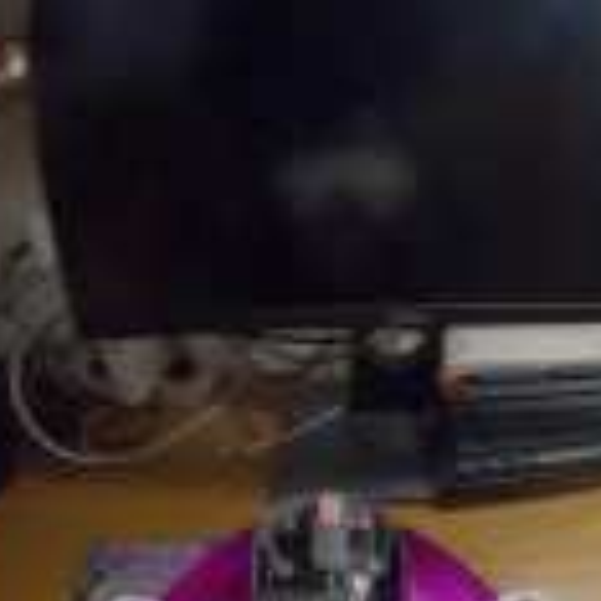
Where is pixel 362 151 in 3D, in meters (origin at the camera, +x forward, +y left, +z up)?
(0.288, -0.039, 0.101)

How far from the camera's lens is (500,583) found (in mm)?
293

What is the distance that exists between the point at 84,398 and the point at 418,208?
523mm

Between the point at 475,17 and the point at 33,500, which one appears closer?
the point at 475,17

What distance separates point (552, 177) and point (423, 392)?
27.6cm

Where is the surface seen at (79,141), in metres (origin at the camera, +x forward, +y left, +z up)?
(0.294, 0.167, 0.125)

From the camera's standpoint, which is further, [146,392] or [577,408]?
[146,392]

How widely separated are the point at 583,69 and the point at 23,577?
2.166 ft

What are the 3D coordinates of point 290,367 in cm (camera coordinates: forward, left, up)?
(60.7, 1.4, -9.0)

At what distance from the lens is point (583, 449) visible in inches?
13.83

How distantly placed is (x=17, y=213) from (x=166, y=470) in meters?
0.452

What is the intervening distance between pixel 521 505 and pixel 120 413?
0.497 metres

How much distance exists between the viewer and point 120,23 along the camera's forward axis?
25.5 centimetres

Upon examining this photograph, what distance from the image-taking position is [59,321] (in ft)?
2.048

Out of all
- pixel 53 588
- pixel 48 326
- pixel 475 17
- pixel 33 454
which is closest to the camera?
pixel 475 17

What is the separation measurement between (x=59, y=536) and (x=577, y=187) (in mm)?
573

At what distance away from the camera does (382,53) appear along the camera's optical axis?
259 millimetres

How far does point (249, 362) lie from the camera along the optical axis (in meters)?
0.572

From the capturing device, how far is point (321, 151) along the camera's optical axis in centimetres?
29.0

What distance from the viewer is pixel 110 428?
0.528 meters

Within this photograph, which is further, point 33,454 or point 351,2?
point 33,454

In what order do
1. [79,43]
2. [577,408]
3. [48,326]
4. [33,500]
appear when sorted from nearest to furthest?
[79,43]
[577,408]
[33,500]
[48,326]

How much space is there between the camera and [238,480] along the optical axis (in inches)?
17.24
